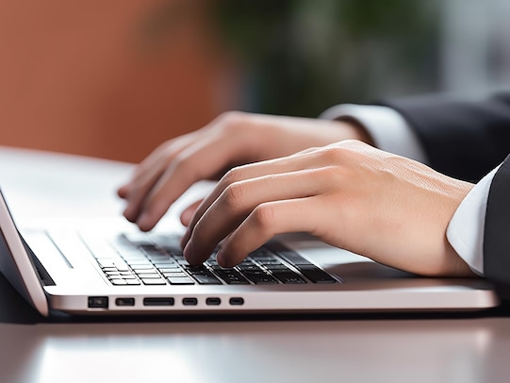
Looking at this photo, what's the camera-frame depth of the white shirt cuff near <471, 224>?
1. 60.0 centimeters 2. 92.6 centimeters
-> 2.
